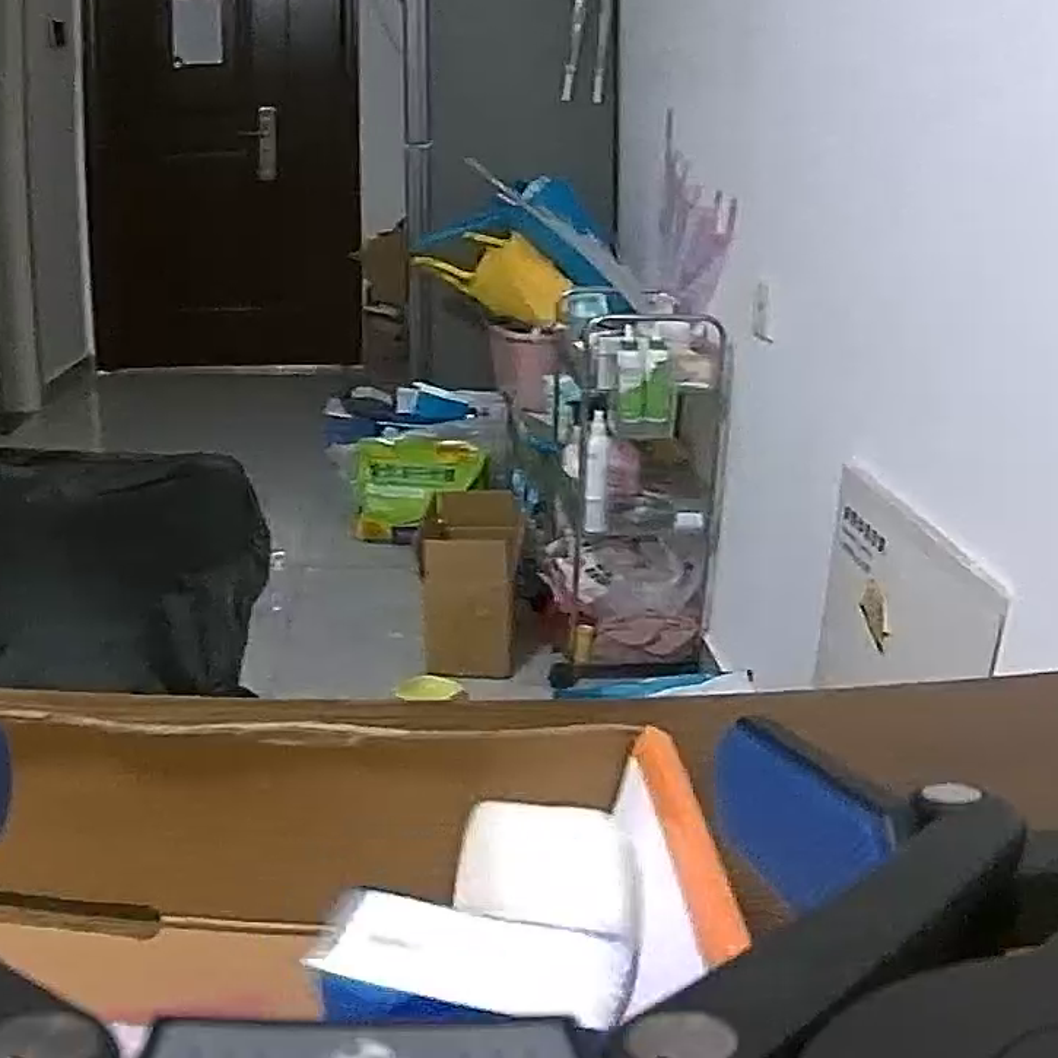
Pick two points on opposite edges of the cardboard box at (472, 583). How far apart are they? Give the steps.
Actual size ≈ 17.2 cm
Endpoints: (422, 583), (515, 583)
Size in the image = 515 − 422 = 93 px
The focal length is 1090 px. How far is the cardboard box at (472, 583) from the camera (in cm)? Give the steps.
Distance = focal length × actual size / size in the image = 1090 × 17.2 / 93 = 201.6 cm
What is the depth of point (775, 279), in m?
1.565
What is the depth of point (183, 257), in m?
4.607
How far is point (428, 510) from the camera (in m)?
2.224
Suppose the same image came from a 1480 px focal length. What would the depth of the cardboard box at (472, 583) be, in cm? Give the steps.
Distance = focal length × actual size / size in the image = 1480 × 17.2 / 93 = 273.7 cm
